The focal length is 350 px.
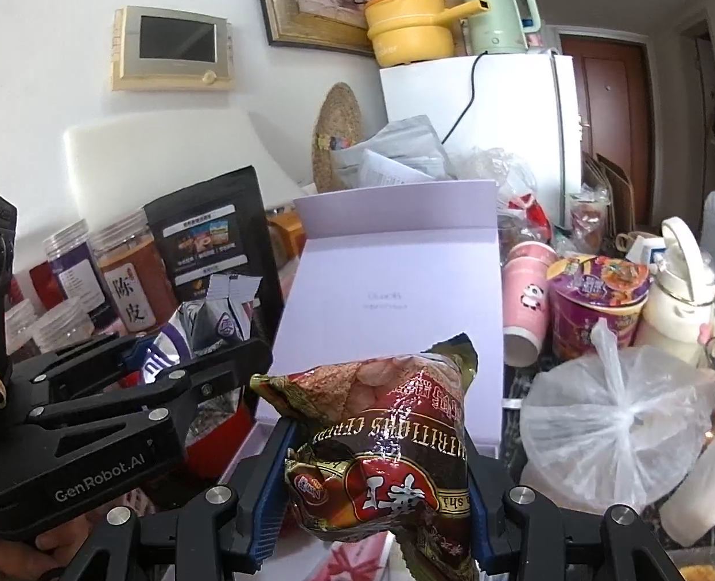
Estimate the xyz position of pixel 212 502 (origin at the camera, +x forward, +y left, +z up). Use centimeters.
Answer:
(6.8, 3.5, -4.9)

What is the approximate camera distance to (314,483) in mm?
80

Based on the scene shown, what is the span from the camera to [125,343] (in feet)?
0.505

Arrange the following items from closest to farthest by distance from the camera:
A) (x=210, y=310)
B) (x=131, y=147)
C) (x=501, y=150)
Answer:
(x=210, y=310) < (x=131, y=147) < (x=501, y=150)

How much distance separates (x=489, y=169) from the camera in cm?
57.7

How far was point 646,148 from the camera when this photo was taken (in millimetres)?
2408

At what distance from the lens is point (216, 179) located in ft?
1.109

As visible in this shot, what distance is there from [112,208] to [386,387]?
473mm

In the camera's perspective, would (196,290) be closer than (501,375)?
No

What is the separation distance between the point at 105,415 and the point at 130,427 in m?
0.021

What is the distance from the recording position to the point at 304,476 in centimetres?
8.1

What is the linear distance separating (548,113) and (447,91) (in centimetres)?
25.6

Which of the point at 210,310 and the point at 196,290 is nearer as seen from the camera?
the point at 210,310

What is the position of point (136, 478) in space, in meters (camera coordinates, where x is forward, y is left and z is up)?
(0.079, 0.067, -0.053)

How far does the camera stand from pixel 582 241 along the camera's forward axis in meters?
0.591

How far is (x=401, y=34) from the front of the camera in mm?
727

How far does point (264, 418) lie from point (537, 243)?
1.393 feet

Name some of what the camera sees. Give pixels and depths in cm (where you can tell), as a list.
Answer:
- tied plastic bag [614,417]: 18.3 cm
- purple noodle cup [597,302]: 30.3 cm
- white bottle [683,297]
